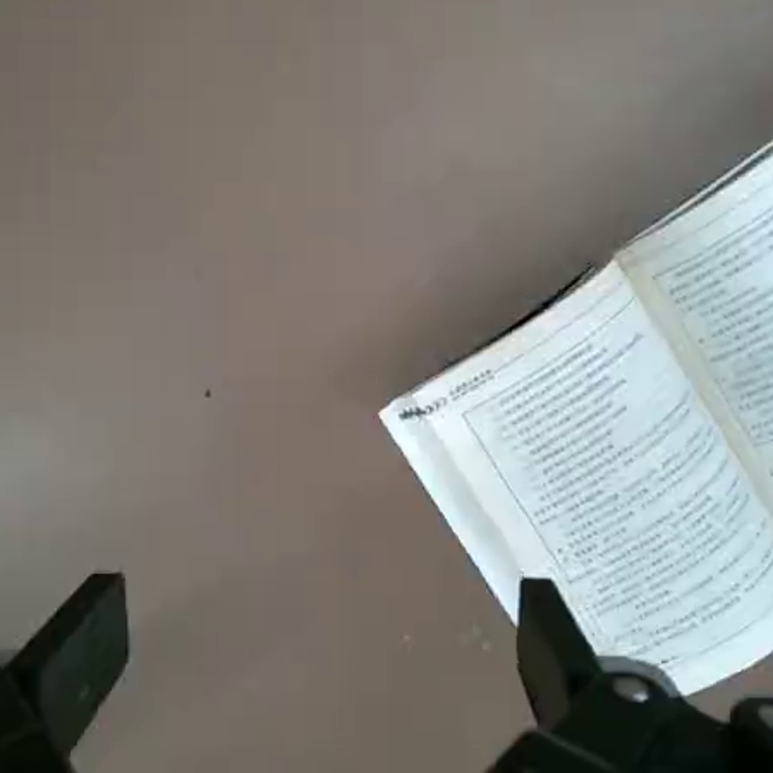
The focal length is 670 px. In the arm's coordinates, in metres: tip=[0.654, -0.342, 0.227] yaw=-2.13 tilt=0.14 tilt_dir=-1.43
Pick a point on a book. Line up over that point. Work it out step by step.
Book: pixel (677, 445)
Where the gripper would land: (313, 442)
Offset right in the picture ≈ 0.200 m
Offset up in the picture ≈ -0.001 m
Picture right, in the arm's axes = (cos(yaw), sin(yaw)) = (cos(-2.13), sin(-2.13)) = (-0.531, -0.848)
Picture up, in the arm's axes = (-sin(yaw), cos(yaw)) = (0.848, -0.531)
Move = offset right × picture right + offset up × picture up = 0.200 × (-0.531, -0.848) + (-0.001) × (0.848, -0.531) = (-0.107, -0.169) m
Goal = tip + move = (0.654, -0.342) + (-0.107, -0.169) = (0.547, -0.511) m
Distance to move = √((-0.107)² + (-0.169)²) = 0.200 m
Lined up already (within 0.02 m)? 0.200 ≥ 0.02, so no
